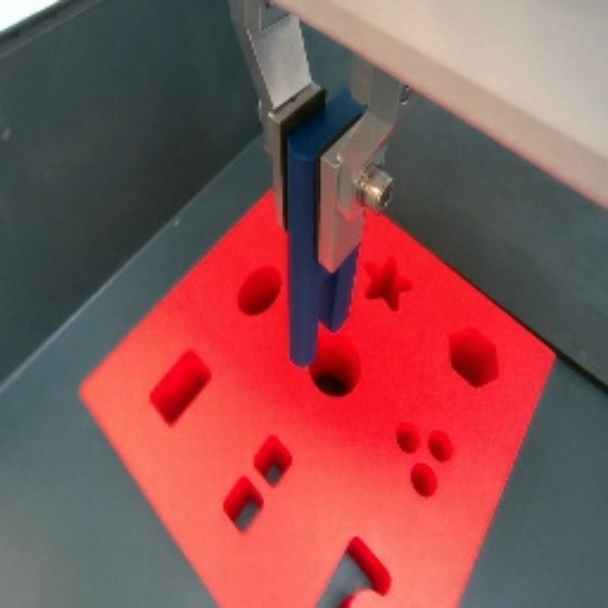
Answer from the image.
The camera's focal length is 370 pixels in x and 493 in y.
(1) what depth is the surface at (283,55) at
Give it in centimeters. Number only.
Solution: 11.9
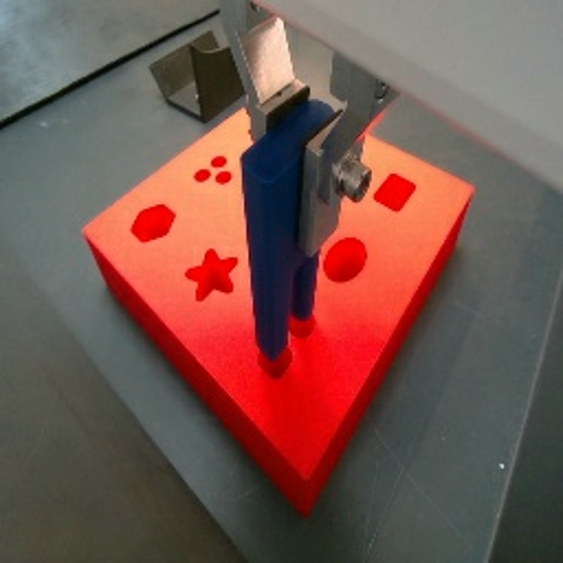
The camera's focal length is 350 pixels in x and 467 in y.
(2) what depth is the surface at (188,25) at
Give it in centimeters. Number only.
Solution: 64.0
